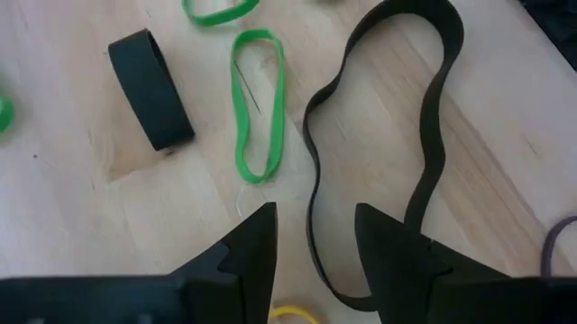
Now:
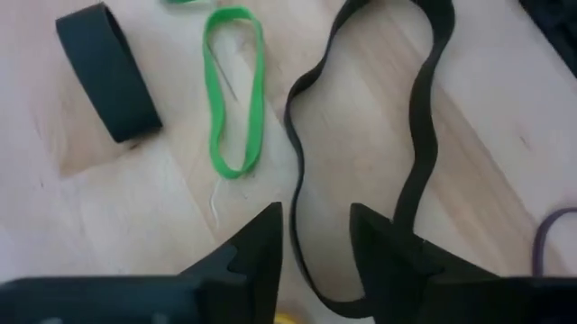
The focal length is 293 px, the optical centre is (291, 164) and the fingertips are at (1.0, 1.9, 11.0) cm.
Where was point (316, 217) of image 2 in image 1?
[331, 219]
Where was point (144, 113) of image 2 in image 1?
[179, 125]
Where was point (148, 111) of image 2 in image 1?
[182, 123]
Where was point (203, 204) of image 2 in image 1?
[229, 206]
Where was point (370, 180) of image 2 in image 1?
[382, 186]
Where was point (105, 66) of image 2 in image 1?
[148, 84]
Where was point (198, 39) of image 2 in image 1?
[226, 58]
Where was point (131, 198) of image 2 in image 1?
[167, 199]
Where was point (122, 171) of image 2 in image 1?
[159, 175]
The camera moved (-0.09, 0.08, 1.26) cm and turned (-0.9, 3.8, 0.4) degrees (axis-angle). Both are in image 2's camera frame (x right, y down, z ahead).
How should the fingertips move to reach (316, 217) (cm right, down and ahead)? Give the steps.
In image 1: (331, 219)
Lens distortion: small
Without the rotation = (331, 219) rotated by (0.9, -3.8, -0.4) degrees = (312, 214)
Disparity in x = 312 - 316 = -4 px, too small to triangulate
Estimated depth ≈ 12.0 cm
Right of the camera = (x - centre x) × depth / focal length = (316 - 291) × 12.0 / 293 = 1.0 cm
Down from the camera = (y - centre y) × depth / focal length = (217 - 164) × 12.0 / 293 = 2.2 cm
Offset = (right, down, depth) - fingertips = (1.0, 2.2, 12.0) - (1.0, 1.9, 11.0) = (0.0, 0.3, 1.0) cm
Between the fingers? maybe
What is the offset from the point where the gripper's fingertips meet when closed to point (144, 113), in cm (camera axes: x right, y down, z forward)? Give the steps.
In image 1: (179, 125)
Lens distortion: small
Without the rotation = (179, 125) rotated by (0.9, -3.8, -0.4) degrees = (156, 120)
Disparity in x = 156 - 144 = 12 px
Pixels from centre = 156 - 291 = -135 px
Depth = (focal length × move right - pixels from centre × move ahead) / disparity = (293 × (-0.09) - (-135) × 1.26) / 12 = (-26.37 - (-170.1)) / 12 = 143.73 / 12 = 12.0 cm
Right of the camera = (x - centre x) × depth / focal length = (144 - 291) × 12.0 / 293 = -6.0 cm
Down from the camera = (y - centre y) × depth / focal length = (113 - 164) × 12.0 / 293 = -2.1 cm
Offset = (right, down, depth) - fingertips = (-6.0, -2.1, 12.0) - (1.0, 1.9, 11.0) = (-7.0, -4.0, 1.0) cm
Between the fingers? no
